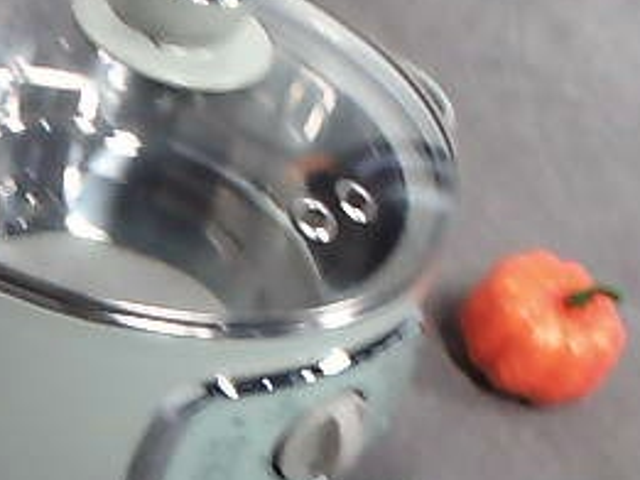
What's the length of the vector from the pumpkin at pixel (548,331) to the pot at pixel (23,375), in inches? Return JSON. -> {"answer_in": 11.1}
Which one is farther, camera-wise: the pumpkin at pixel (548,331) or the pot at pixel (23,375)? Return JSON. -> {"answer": "pumpkin"}
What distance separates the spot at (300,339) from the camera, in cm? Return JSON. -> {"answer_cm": 35.1}
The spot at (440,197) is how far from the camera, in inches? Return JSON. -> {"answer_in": 17.4}
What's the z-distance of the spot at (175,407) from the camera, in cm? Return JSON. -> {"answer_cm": 34.7}
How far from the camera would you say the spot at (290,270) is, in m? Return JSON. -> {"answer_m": 0.500}
